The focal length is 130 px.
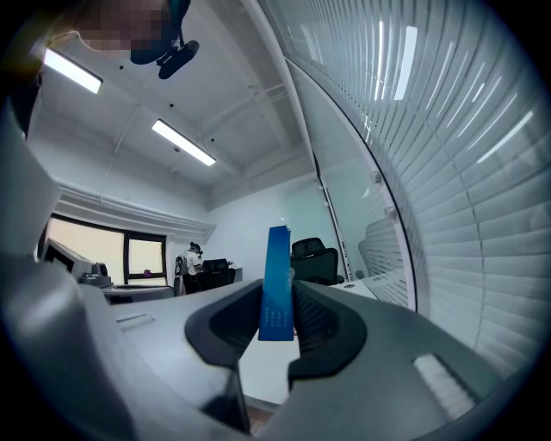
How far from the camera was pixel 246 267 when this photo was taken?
8.954 feet

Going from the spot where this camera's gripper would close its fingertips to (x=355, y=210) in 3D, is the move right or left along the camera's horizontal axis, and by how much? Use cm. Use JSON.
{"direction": "right", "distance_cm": 42.9}

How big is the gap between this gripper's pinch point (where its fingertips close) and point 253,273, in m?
2.83

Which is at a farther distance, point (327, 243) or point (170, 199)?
point (170, 199)

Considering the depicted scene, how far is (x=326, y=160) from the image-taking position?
997 mm

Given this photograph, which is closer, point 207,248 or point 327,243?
point 327,243

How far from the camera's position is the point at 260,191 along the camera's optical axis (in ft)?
9.96

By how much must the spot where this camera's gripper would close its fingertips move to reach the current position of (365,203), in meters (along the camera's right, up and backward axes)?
(0.368, 0.111, -0.365)

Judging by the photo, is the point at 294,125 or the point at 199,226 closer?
the point at 294,125

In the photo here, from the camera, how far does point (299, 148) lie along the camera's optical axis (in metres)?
2.94

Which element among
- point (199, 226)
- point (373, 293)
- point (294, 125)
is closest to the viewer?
point (373, 293)

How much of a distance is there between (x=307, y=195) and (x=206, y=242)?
3.03 m

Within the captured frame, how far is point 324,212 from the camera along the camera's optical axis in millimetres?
2322

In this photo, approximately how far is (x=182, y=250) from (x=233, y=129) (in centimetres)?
306.9

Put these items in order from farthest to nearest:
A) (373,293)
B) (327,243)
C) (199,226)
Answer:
1. (199,226)
2. (327,243)
3. (373,293)

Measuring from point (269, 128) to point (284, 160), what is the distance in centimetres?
82.4

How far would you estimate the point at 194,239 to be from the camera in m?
3.13

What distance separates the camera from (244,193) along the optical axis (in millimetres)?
3229

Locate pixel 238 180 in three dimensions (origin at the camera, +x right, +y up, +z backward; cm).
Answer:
(-107.9, 104.1, -343.5)

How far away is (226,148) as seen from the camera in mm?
2752

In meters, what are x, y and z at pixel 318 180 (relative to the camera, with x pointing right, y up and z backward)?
(0.837, 0.760, -2.503)

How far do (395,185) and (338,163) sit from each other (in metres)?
0.51

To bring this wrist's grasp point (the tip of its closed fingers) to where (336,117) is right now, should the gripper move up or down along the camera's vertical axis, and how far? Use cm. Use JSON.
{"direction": "up", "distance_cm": 47.3}

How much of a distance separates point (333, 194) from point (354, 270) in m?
0.72

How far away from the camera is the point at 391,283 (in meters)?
0.33

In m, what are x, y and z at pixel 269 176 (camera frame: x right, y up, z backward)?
(-0.212, 1.021, -3.069)

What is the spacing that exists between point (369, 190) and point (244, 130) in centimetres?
290.3
